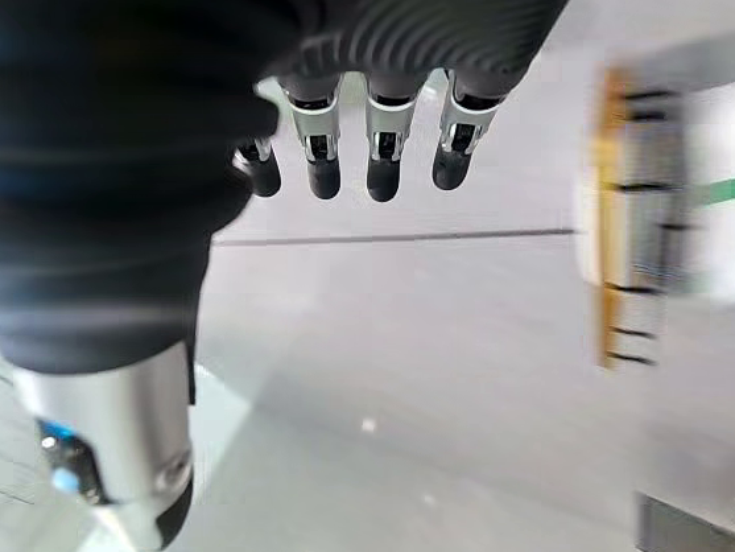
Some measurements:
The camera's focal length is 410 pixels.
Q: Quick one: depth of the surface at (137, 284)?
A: 7.0cm
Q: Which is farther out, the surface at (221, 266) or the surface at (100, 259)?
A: The surface at (221, 266)
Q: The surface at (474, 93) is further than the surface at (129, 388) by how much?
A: 2.9cm
